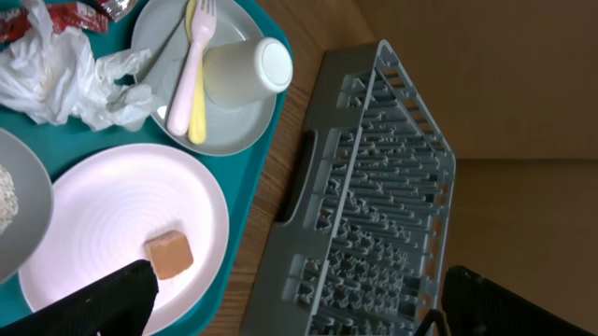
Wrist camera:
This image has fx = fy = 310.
(1) For the part of the grey-green plate at pixel (21, 237) to be kept by the crop, which half of the frame should be trimmed off, left or right?
Solution: right
(2) Is the gripper's horizontal pixel coordinate larger or smaller than the white cup's, when x is measured from the left edge of the camera image?
Solution: larger
(3) Scanning this image left to right, as in English, would you reach the pale pink plate at pixel (140, 191) after or before the centre?
Solution: before
(4) Turning the photo 90 degrees so its right edge becomes the bottom, would the white cup be above or below the gripper?
Solution: above
